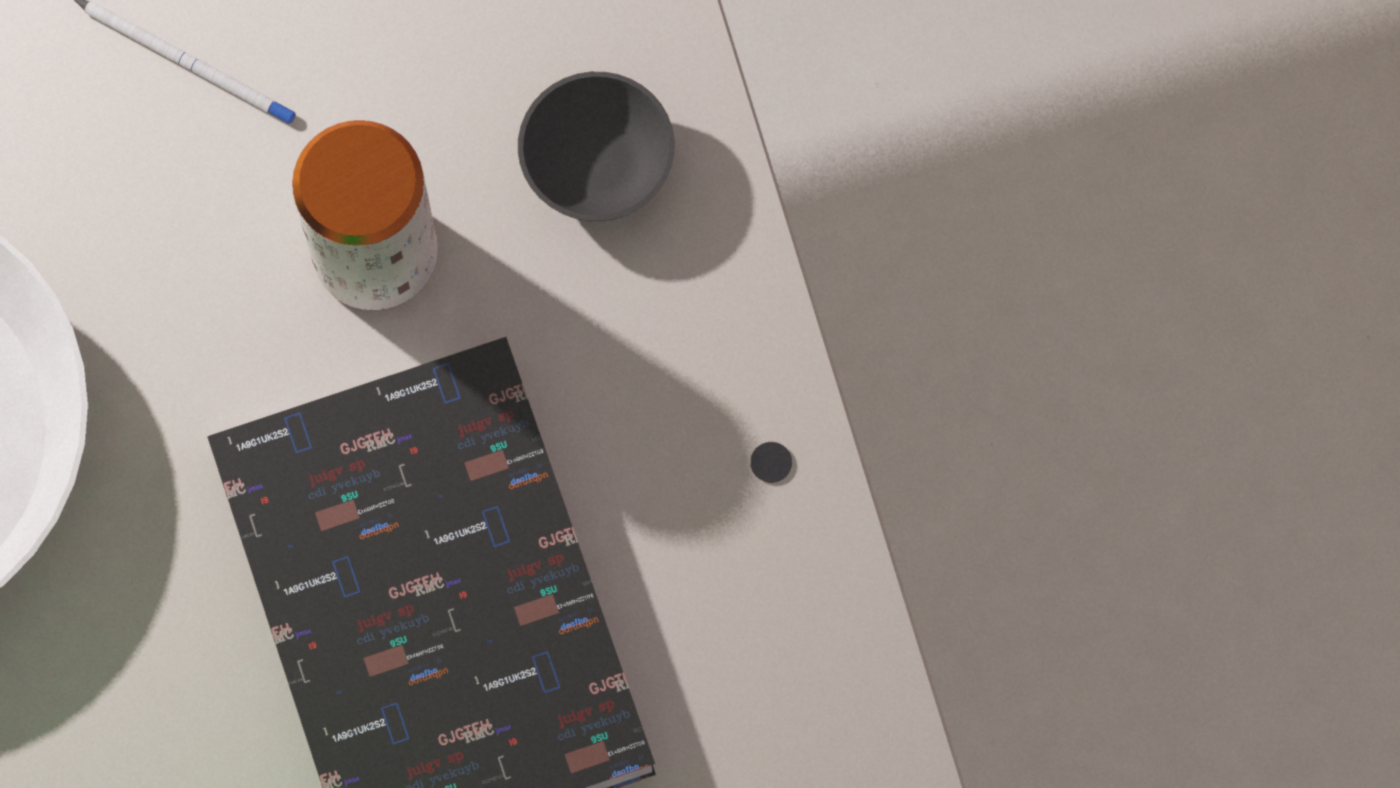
sensor-to-can at column 365, row 214 distance - 7.7 feet.
sensor-to-book at column 431, row 586 distance - 7.8 feet.
sensor-to-surface at column 686, row 413 distance - 8.0 feet.
sensor-to-bowl at column 596, row 146 distance - 8.1 feet.
